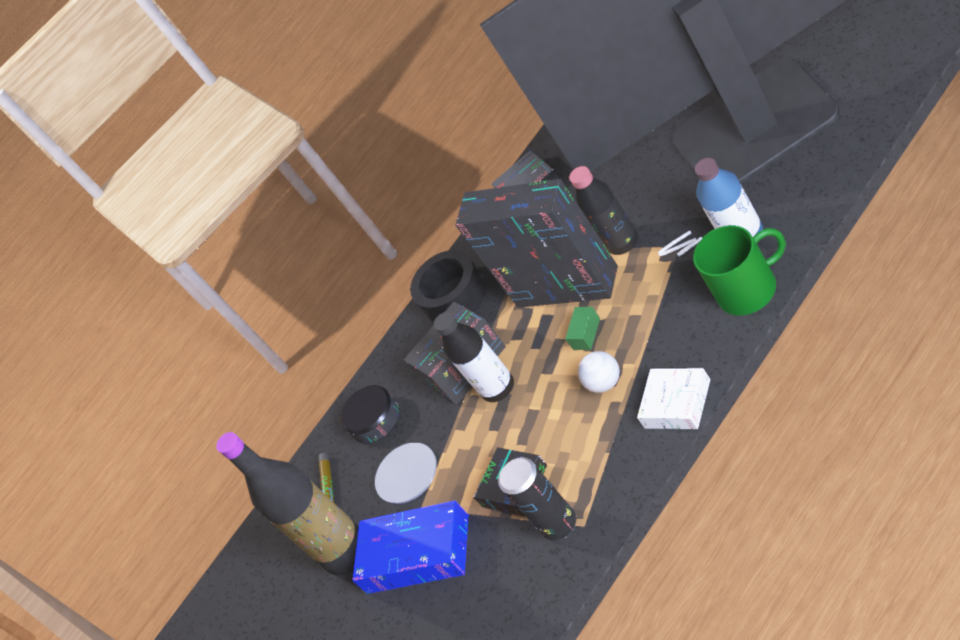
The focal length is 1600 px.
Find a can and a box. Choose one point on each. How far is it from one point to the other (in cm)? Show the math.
Can: pixel (369, 414), depth ≈ 234.3 cm
Box: pixel (411, 547), depth ≈ 215.2 cm
Gap in the image plane ≈ 18.2 cm
Depth gap = 234.3 - 215.2 = 19.1 cm
Straight-line distance = sqrt(gap in the image plane^2 + depth gap^2) = sqrt(18.2^2 + 19.1^2) = 26.4 cm
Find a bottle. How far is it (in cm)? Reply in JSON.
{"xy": [603, 212], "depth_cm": 227.6}
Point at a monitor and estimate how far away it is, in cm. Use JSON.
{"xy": [660, 71], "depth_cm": 223.9}
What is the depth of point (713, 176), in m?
2.151
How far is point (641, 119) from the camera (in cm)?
228.2
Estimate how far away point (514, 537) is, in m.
2.135
